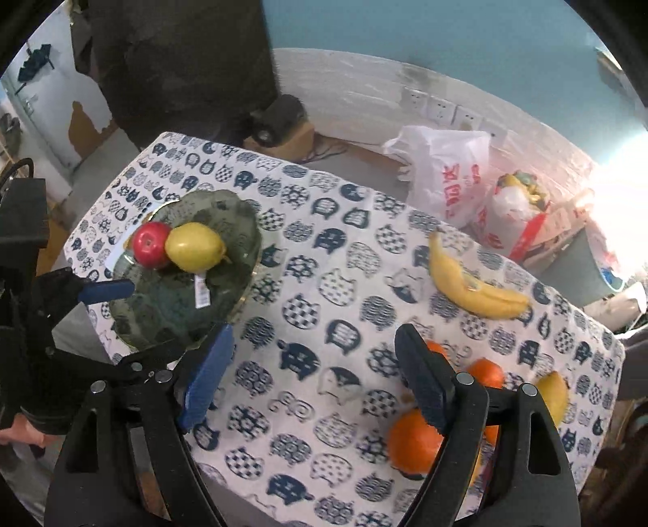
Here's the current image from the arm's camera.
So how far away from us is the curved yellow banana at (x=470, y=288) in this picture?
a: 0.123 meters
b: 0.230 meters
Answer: b
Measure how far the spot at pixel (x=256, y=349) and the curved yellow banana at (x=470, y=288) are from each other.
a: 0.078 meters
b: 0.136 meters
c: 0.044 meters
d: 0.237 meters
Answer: d
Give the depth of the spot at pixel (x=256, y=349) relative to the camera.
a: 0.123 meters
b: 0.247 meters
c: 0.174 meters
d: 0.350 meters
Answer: b
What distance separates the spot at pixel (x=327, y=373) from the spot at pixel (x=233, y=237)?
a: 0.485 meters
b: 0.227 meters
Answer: b
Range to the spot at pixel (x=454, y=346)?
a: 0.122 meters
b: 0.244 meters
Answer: b
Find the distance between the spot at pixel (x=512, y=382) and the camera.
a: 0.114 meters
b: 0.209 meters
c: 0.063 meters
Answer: b
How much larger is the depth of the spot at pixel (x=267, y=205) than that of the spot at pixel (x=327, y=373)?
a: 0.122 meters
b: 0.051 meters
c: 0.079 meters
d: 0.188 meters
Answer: a
